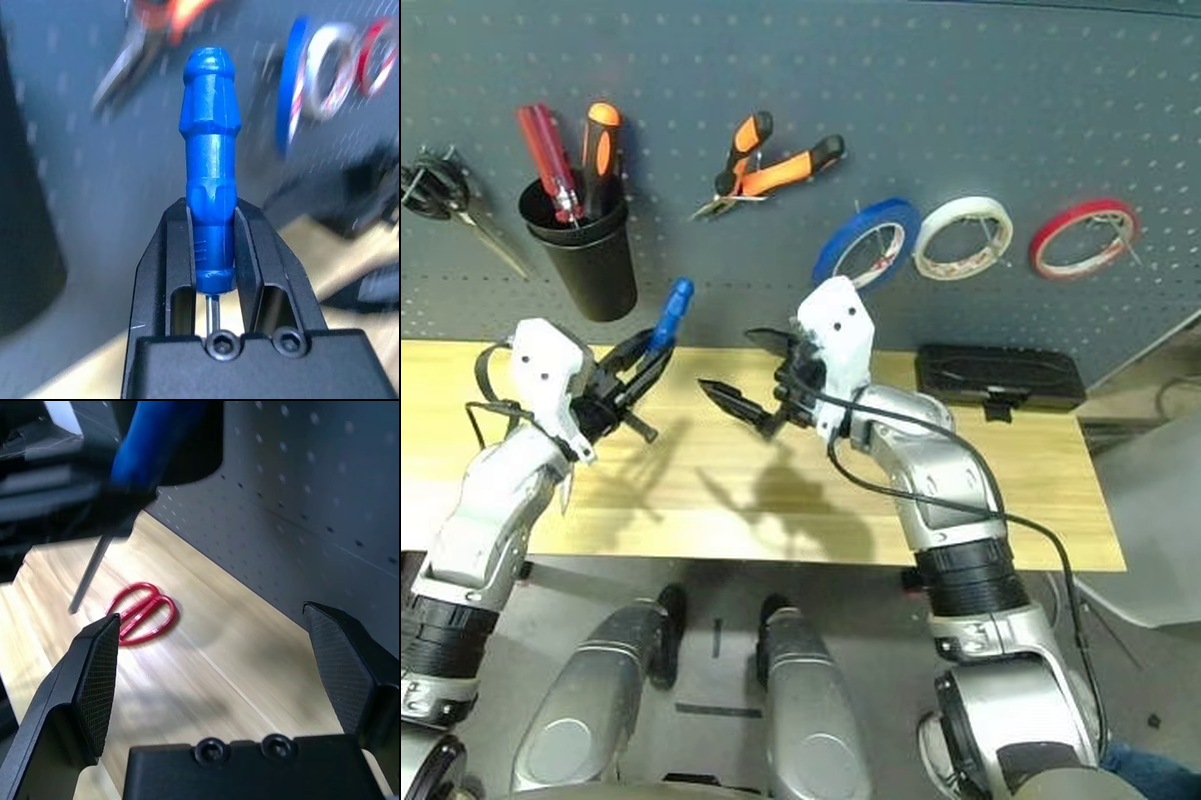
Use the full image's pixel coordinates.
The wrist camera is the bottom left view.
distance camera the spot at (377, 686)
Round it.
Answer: From the lens, the spot at (377, 686) is about 8 cm away.
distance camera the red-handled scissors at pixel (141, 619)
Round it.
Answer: From the lens, the red-handled scissors at pixel (141, 619) is about 36 cm away.
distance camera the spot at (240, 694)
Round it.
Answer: From the lens, the spot at (240, 694) is about 30 cm away.
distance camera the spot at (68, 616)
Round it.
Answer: From the lens, the spot at (68, 616) is about 38 cm away.
